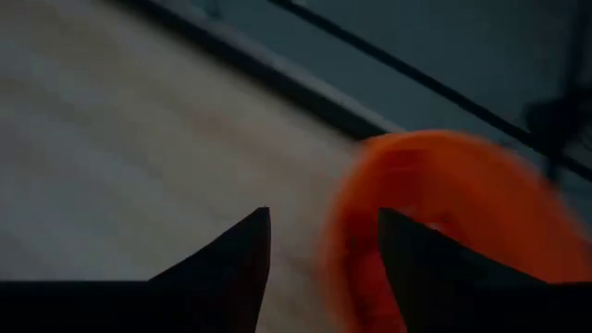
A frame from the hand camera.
How far forward, along the gripper's axis, is the orange bucket near (437,175) from the tips of the jaws in centimeters? Tell me briefly.
=> I'd say 8.1 centimeters.
Lateral offset, tool tip to the orange bucket near (437,175) in centimeters? Tell me briefly.
=> For the orange bucket near (437,175): 7.6 centimeters to the right.
